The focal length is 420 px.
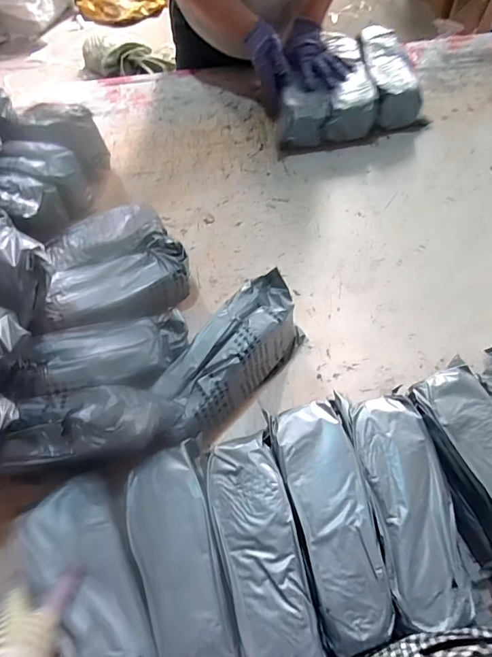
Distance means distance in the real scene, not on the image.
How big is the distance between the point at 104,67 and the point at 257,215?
203.7 centimetres

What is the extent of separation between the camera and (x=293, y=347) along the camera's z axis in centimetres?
66.6

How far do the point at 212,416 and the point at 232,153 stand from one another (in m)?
0.591

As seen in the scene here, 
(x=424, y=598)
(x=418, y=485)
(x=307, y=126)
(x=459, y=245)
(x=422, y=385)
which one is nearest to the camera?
(x=424, y=598)

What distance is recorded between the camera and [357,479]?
0.492 meters

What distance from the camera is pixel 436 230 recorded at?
2.511 ft

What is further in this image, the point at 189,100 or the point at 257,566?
the point at 189,100

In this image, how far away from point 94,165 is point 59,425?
0.554 meters

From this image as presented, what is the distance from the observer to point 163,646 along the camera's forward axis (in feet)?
1.411

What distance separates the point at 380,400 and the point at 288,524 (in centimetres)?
20.2

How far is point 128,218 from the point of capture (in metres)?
0.703

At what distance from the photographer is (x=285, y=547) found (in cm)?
46.4

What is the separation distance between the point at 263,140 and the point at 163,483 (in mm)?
731

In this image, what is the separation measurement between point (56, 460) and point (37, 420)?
0.059 meters

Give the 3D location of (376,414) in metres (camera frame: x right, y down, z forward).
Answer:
(0.169, 0.111, 0.539)

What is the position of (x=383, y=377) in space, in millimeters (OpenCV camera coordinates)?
(213, 75, 645)

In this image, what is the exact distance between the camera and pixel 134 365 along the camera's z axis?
1.885 feet

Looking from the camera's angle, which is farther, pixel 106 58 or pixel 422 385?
pixel 106 58

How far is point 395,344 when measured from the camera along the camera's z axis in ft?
2.215

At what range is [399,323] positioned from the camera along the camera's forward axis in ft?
2.275

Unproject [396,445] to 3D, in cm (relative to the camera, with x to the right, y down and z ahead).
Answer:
(18.7, 14.6, 51.8)

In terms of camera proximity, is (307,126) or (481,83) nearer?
(307,126)

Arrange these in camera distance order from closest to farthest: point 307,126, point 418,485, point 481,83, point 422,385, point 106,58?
1. point 418,485
2. point 422,385
3. point 307,126
4. point 481,83
5. point 106,58
